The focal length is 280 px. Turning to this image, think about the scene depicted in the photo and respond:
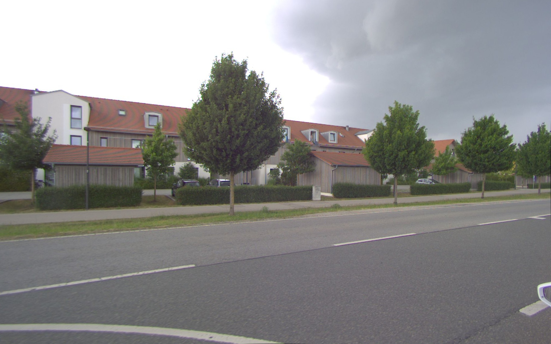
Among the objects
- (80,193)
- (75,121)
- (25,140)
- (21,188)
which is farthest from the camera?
(75,121)

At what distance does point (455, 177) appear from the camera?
129ft

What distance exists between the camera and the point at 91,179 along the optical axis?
17.1m

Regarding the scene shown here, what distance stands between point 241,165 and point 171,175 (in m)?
20.4

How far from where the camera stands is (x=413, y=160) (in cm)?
1800

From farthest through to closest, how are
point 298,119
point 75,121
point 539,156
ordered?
point 298,119 > point 539,156 > point 75,121

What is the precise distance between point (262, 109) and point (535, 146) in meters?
33.8

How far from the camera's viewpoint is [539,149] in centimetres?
3027

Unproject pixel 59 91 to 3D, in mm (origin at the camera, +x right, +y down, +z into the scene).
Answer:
(-21273, -7761, 27597)

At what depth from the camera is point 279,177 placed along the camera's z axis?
37253 millimetres

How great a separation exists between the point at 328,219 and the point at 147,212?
9269 mm

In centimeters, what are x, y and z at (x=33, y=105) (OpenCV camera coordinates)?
(-2297, -626, 2662)

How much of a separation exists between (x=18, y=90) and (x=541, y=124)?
5651 cm

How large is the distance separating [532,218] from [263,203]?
515 inches

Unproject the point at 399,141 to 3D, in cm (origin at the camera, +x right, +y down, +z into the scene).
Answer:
(780, -201, 1800)

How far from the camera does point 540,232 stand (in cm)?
753

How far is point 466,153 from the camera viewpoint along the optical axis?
26.2 metres

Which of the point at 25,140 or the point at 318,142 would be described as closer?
the point at 25,140

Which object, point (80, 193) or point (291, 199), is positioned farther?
point (291, 199)

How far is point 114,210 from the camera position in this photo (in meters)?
14.2

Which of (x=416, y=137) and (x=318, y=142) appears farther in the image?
(x=318, y=142)

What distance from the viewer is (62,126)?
27.7m

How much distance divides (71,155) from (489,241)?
20.2 m
